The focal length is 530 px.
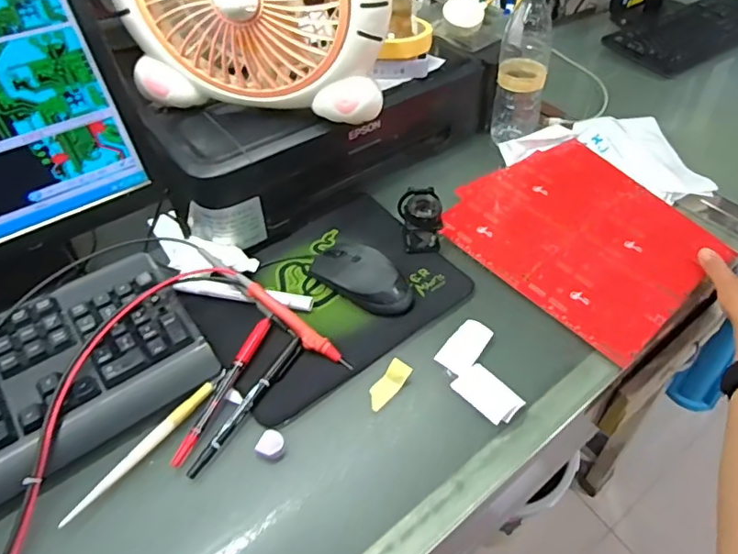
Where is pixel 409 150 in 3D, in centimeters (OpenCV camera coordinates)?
(5.4, -16.3, 65.9)

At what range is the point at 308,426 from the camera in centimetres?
45.9

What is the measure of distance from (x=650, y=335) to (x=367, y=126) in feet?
1.20

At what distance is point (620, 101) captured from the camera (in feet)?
4.01

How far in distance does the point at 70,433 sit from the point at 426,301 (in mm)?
316

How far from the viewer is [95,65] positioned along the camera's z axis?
0.47m

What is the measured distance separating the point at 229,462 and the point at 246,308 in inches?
5.92

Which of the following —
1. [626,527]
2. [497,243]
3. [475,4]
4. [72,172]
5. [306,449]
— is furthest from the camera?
[626,527]

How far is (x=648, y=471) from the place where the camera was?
108.4cm

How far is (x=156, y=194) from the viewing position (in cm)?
55.2

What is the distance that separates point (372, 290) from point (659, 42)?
2.504ft

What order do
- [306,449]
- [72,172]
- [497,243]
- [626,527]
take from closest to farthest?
[306,449] < [72,172] < [497,243] < [626,527]

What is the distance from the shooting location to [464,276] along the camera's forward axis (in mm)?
558

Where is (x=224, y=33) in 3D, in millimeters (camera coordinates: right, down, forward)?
(-132, -227, 484)

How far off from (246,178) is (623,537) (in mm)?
1045

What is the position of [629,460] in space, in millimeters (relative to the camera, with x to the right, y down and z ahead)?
(561, 391, 1115)

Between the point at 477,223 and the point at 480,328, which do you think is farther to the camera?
the point at 477,223

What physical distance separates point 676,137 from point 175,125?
1.66 m

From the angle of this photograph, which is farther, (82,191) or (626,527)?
(626,527)

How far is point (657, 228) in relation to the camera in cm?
57.2

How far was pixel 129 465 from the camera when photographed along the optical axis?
439 mm

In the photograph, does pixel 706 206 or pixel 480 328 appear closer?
pixel 480 328

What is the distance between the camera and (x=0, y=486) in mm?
423
